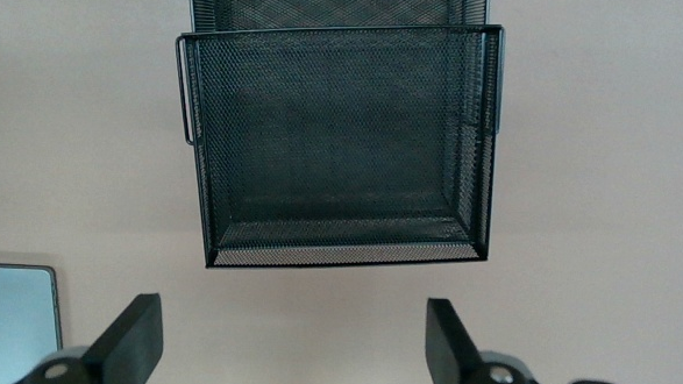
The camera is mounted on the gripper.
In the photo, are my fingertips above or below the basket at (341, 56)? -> below
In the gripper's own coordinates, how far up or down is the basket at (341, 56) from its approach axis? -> up by 0.115 meters
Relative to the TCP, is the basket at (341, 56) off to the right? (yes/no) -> yes
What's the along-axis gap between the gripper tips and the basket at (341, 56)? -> 0.347 meters
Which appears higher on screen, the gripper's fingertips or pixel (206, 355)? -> the gripper's fingertips
